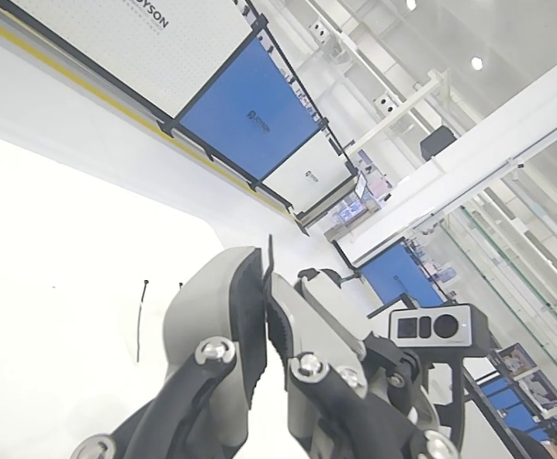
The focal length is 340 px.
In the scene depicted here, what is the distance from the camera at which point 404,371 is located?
17.8cm

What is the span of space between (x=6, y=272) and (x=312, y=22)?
600.9cm

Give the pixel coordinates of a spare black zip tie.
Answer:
[144, 296]

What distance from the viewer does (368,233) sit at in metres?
3.445

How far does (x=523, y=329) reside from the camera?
453.8 centimetres

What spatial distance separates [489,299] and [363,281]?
2.084 meters

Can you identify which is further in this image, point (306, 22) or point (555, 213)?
point (306, 22)

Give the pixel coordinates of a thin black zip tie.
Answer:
(270, 254)

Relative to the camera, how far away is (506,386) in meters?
3.825

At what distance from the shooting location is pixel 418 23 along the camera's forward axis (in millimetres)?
4978

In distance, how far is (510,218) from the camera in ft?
15.013

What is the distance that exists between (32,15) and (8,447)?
2.029 m

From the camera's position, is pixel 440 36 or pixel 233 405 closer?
pixel 233 405

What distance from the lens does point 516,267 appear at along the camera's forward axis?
461.7 cm

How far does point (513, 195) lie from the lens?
14.788 feet

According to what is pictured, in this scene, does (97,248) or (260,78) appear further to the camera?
(260,78)

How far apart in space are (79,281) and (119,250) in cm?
9.1

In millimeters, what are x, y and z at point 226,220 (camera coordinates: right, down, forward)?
(-326, -36, 2127)

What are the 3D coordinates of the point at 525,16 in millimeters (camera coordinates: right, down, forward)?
(2381, -2034, 3707)
